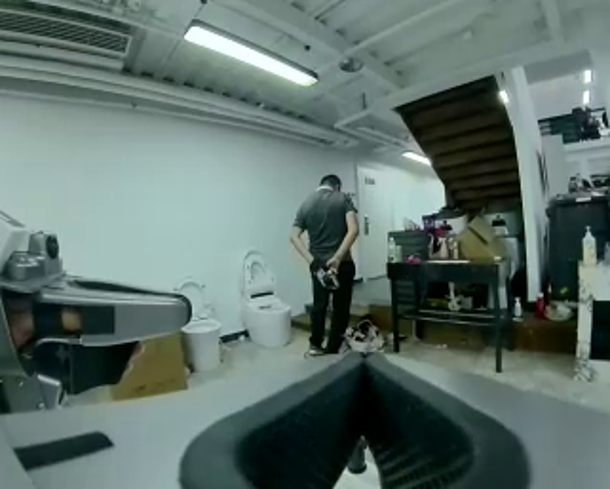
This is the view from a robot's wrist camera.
Prompt: What is the depth value of pixel (181,56)? A rough figure will do. Don't use digits.
Response: Two hundred thirty-three centimetres

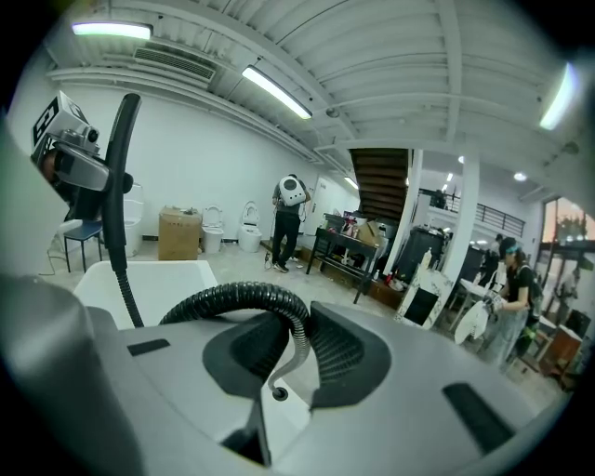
Prompt: What is the depth value of pixel (314,271)? A rough figure will do. Don't use digits.
Response: Two hundred sixty centimetres

